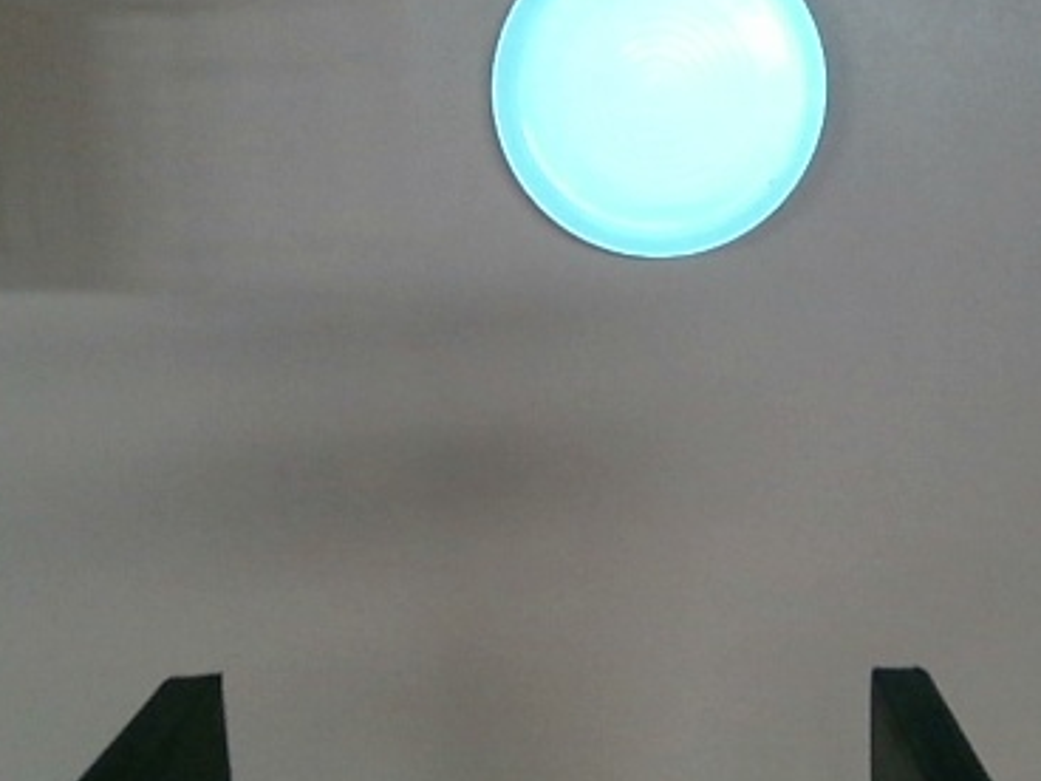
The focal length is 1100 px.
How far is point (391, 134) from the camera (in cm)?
62.8
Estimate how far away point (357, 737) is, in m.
0.689
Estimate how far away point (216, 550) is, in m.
0.670
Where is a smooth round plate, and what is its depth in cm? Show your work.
Location: (660, 74)
Edge pixels: (493, 87), (824, 87)
Size in the image = 824 - 493 = 331 px
Actual size: about 18.4 cm
Depth = focal length * actual size / size in the image = 1100 * 18.4 / 331 = 61.1 cm
